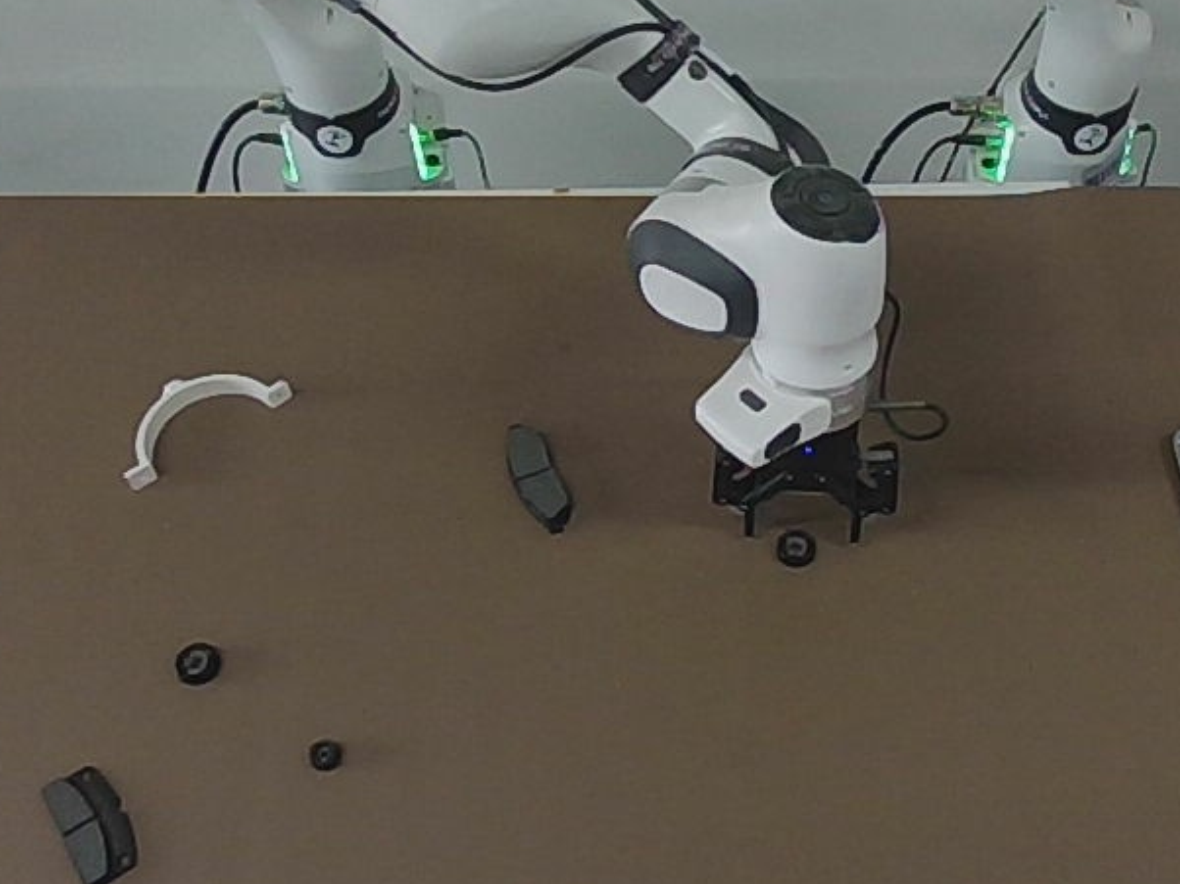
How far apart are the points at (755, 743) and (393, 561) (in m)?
0.33
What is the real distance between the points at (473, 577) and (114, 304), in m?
0.47
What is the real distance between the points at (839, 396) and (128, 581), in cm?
59.4
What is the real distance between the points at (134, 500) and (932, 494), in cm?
67.6
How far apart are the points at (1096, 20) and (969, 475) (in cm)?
50.1
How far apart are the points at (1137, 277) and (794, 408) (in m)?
0.52
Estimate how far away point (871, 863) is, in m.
0.85
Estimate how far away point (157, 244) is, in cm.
118.4
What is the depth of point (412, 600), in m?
0.96
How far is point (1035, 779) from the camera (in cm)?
88.8
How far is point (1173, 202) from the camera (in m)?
1.24
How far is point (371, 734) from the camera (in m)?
0.90
